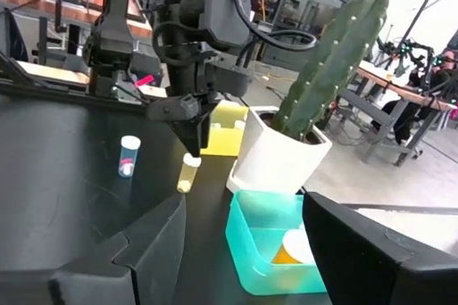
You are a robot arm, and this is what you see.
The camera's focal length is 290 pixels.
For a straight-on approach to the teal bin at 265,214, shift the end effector 5.2 cm right and 17.2 cm down.
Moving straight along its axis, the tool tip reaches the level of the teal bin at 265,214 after 27.8 cm.
